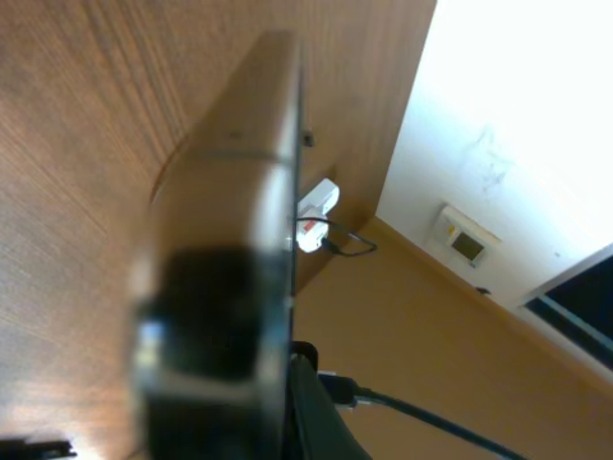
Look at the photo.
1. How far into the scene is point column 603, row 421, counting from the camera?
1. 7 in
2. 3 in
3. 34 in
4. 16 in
3.
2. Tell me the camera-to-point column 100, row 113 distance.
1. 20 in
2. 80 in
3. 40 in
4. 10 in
4.
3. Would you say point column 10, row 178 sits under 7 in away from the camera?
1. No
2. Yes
1.
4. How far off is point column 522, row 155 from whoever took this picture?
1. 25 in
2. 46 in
1.
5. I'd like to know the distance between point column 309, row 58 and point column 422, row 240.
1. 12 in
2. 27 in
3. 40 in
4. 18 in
2.
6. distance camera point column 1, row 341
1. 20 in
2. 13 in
2.
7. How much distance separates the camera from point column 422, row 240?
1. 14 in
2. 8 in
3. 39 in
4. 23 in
3.
